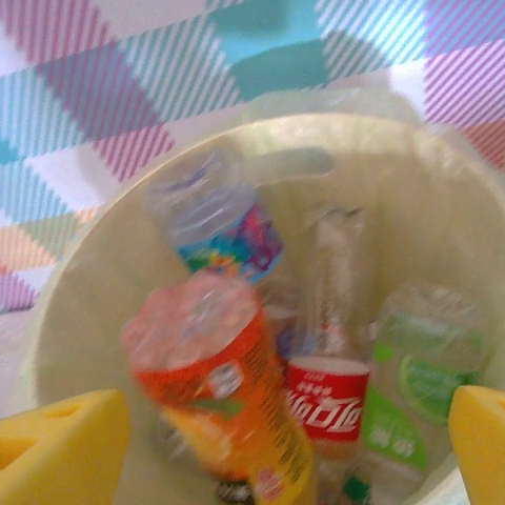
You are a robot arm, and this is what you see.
Q: From the middle of the image, which direction, right or left, should a sideways sweep go so that it meets the bin seen at [455, 200] on its way to the border?
A: right
Q: If sunlight bounced off a mirror at the red-labelled bottle seen at [326, 410] and landed on the green-labelled bottle seen at [412, 405], which way in the frame would the reflected light travel, right or left?
A: right
Q: After turning this image a quarter turn counterclockwise, is the orange-labelled bottle seen at [228, 410] above or below the red-labelled bottle seen at [326, 410]?
A: below
Q: If the photo were read like a map with north at the top, which of the crumpled blue-labelled bottle seen at [218, 216] or the green-labelled bottle seen at [412, 405] would be further north?
A: the crumpled blue-labelled bottle
Q: If you spun the picture half a turn, which of the crumpled blue-labelled bottle seen at [218, 216] or the red-labelled bottle seen at [326, 410] would sit higher in the frame?
A: the red-labelled bottle
Q: If the gripper must move away from the green-labelled bottle seen at [412, 405], should it shift right or left in this view?
A: left
